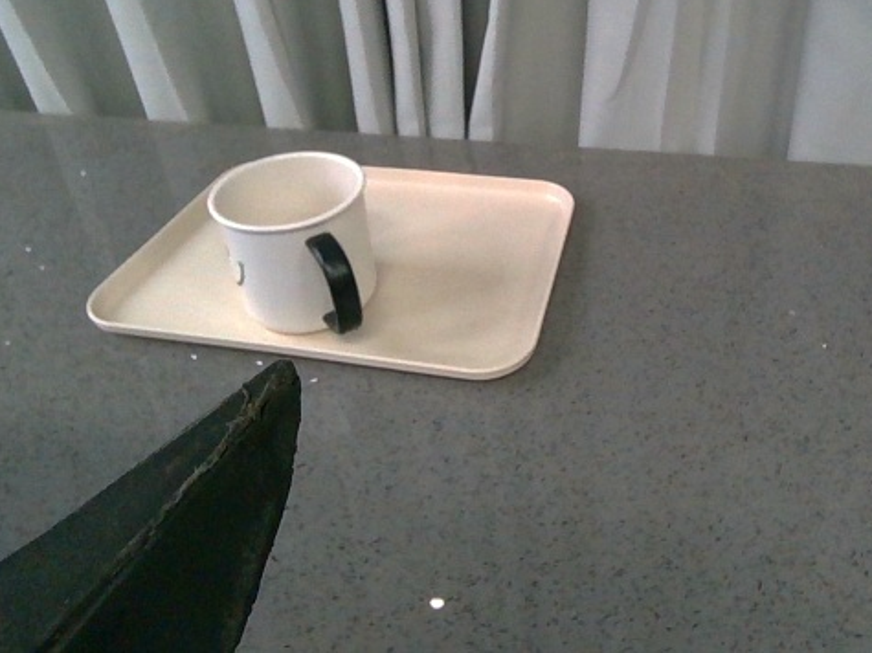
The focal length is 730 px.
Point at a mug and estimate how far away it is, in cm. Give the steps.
Position in the image: (263, 202)
Edge pixels: (281, 155), (303, 332)
Apparent size = √((303 − 281)² + (332 − 155)²) = 178 px
Actual size ≈ 11.7 cm
Distance from the camera = focal length × actual size / apparent size = 730 × 11.7 / 178 = 48.0 cm
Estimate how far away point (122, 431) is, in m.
0.402
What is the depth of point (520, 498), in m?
0.362
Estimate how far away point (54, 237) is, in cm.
56.9
